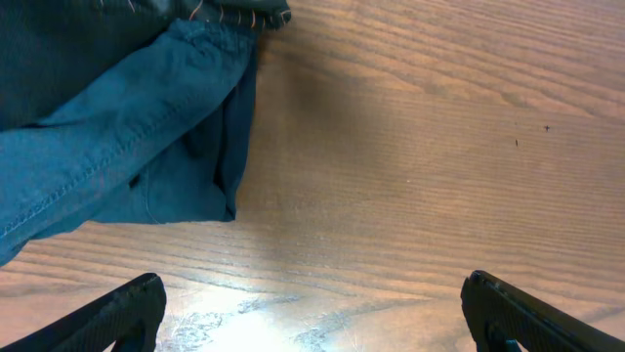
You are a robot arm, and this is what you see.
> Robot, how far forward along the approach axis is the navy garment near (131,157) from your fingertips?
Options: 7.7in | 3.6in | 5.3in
3.6in
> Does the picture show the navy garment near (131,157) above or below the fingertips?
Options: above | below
above
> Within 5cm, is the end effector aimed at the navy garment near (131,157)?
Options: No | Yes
No
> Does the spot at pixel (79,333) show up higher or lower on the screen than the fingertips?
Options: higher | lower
lower
